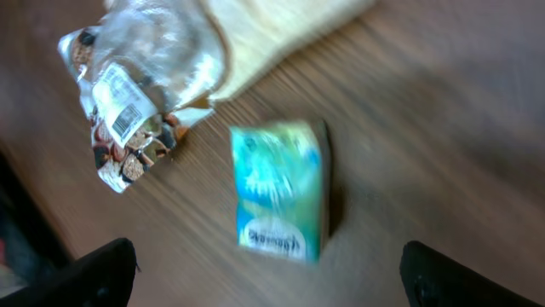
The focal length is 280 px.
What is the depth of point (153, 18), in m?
0.175
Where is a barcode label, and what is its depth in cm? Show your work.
Position in the image: (125, 106)
Endpoints: (104, 116), (137, 88)
Apparent size = sqrt((137 - 104)^2 + (116 - 88)^2) = 43 px
True size ≈ 3.2 cm
Distance from the camera = focal length * true size / apparent size = 280 * 3.2 / 43 = 20.8 cm
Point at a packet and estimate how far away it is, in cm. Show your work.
Position in the image: (145, 60)
Endpoints: (101, 20), (180, 137)
Apparent size = sqrt((180 - 101)^2 + (137 - 20)^2) = 141 px
True size ≈ 9.6 cm
Distance from the camera = focal length * true size / apparent size = 280 * 9.6 / 141 = 19.1 cm
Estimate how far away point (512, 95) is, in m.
0.118
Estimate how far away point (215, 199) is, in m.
0.205
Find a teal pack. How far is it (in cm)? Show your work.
Position in the image: (278, 160)
Endpoints: (278, 123), (286, 257)
Apparent size = sqrt((286 - 278)^2 + (257 - 123)^2) = 134 px
True size ≈ 7.0 cm
Distance from the camera = focal length * true size / apparent size = 280 * 7.0 / 134 = 14.6 cm
